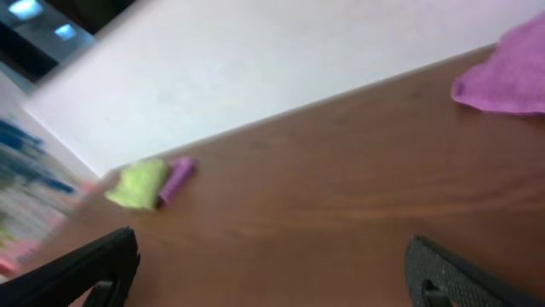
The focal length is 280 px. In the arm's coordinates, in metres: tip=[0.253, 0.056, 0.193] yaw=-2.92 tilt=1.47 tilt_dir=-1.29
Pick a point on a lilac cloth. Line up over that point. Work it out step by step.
Lilac cloth: at (500, 86)
Going straight down, the gripper lands: below the picture
Gap right in the picture ≈ 0.233 m
Gap up in the picture ≈ 0.285 m
Picture right, in the arm's axes = (cos(yaw), sin(yaw)) = (cos(-2.92), sin(-2.92)) = (-0.976, -0.220)
Picture up, in the arm's axes = (-sin(yaw), cos(yaw)) = (0.220, -0.976)
Move = gap right × picture right + gap up × picture up = 0.233 × (-0.976, -0.220) + 0.285 × (0.220, -0.976) = (-0.165, -0.329) m
Target = tip + move = (0.253, 0.056) + (-0.165, -0.329) = (0.088, -0.273) m
Length of the move = √((-0.165)² + (-0.329)²) = 0.368 m
Lined up before moving (within 0.02 m)? 0.368 ≥ 0.02, so no
